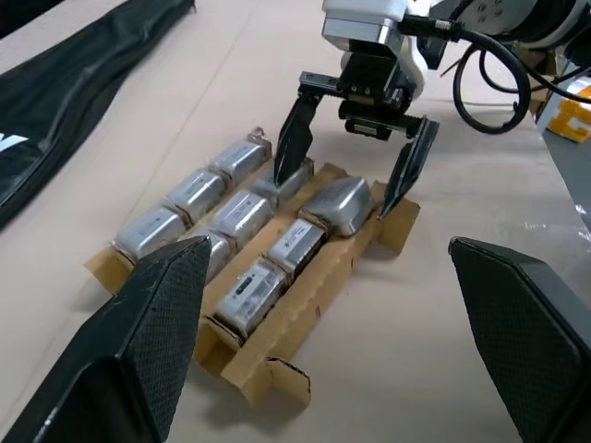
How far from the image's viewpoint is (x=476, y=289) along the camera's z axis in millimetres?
90

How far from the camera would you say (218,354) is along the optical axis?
0.218m

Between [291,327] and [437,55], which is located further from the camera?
[437,55]

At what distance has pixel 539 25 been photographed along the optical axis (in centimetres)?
27.1

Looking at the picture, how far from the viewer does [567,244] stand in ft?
0.883

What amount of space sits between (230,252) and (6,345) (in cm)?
15.7

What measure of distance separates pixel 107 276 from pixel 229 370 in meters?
0.112

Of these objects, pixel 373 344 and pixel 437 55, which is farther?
pixel 437 55

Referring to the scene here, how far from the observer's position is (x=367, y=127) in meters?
0.273

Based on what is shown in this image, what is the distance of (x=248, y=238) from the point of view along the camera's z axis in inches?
9.58

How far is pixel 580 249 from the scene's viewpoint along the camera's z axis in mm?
265

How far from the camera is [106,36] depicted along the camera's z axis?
48.5 centimetres

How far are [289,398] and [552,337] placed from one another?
0.556 ft

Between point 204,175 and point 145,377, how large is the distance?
8.71 inches

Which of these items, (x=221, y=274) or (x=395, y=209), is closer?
(x=221, y=274)

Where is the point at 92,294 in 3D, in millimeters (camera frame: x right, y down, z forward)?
(-144, 50, 253)

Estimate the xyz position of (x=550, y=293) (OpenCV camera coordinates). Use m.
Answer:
(0.047, 0.013, 0.067)

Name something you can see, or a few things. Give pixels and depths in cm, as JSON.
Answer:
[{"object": "tan-brown cardboard divider tray", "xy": [319, 299], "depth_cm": 22.3}]
